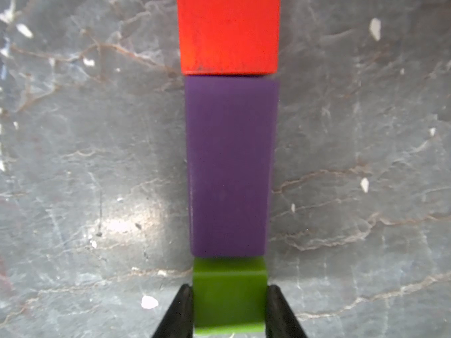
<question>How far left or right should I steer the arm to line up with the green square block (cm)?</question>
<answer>Left: 0.3 cm</answer>
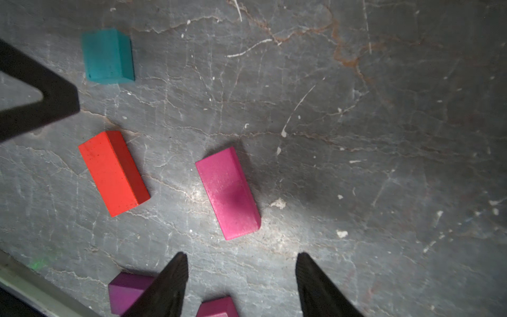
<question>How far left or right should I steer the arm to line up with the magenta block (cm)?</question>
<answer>Left: 1.4 cm</answer>
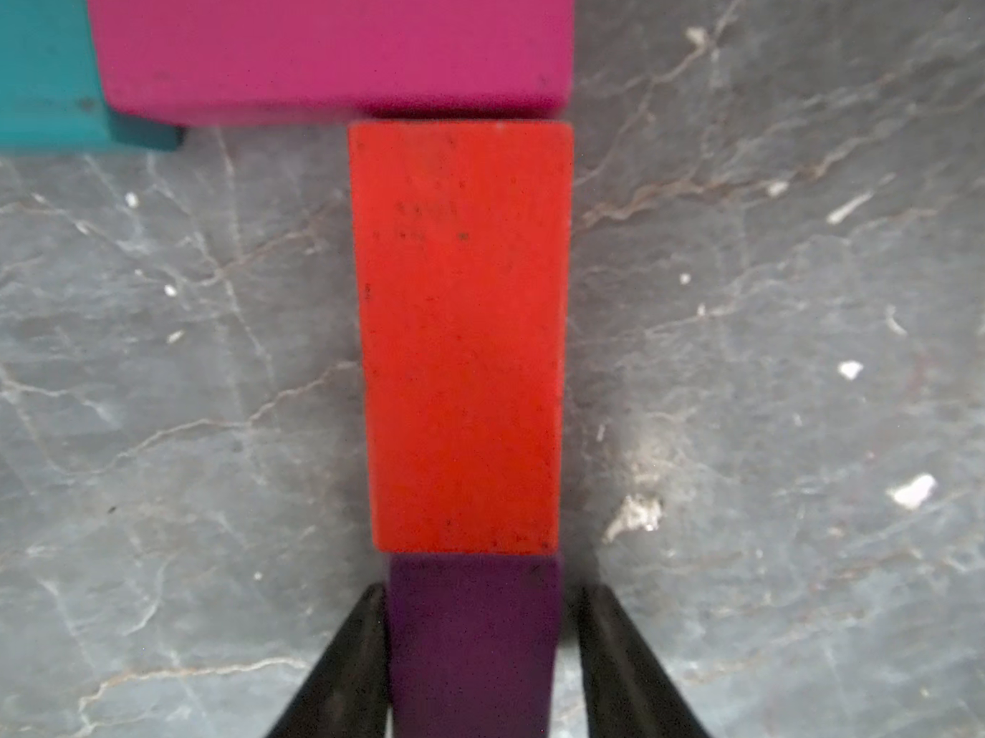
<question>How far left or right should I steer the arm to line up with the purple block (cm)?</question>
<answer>Left: 0.5 cm</answer>
